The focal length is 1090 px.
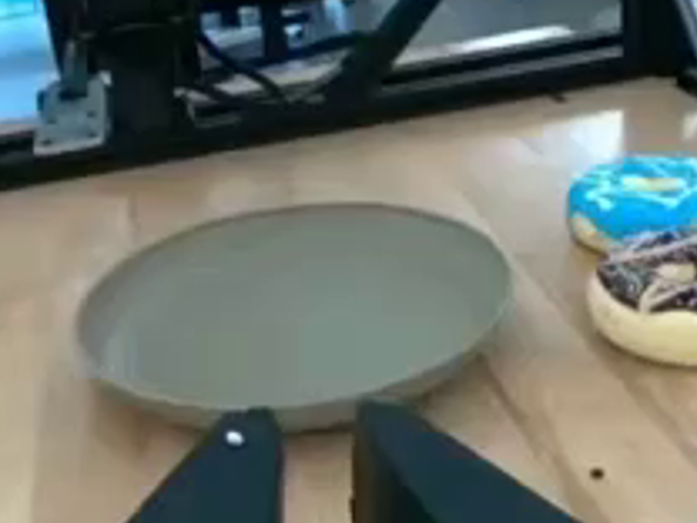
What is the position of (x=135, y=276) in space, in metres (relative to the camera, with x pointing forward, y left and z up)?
(0.538, 0.108, -0.008)

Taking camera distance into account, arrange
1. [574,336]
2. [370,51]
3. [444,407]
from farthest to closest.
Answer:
[370,51]
[574,336]
[444,407]

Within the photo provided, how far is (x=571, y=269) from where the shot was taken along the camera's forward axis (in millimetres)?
537

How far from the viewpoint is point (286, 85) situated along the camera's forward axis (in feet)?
2.665

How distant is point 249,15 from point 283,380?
79.5cm

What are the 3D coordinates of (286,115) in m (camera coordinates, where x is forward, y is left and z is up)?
(0.771, 0.046, 0.104)

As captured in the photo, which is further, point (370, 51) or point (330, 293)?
point (370, 51)

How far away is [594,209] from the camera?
0.548m

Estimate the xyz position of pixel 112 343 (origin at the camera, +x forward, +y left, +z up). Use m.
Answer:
(0.491, 0.109, -0.038)

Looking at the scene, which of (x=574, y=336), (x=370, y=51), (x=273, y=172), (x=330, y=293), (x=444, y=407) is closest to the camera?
(x=444, y=407)

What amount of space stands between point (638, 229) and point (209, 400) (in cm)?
22.9

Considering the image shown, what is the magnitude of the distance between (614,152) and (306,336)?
0.272 meters

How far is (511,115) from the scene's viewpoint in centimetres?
76.2

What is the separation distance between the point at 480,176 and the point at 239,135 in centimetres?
19.0

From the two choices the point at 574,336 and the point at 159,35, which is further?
the point at 159,35

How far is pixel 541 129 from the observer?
72.6 cm

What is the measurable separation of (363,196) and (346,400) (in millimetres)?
259

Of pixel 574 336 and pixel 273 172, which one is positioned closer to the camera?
pixel 574 336

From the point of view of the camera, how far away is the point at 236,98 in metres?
0.780

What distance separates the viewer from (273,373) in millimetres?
467

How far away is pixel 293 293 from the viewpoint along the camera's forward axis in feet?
1.734

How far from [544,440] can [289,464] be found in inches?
3.71

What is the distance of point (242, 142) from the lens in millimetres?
769
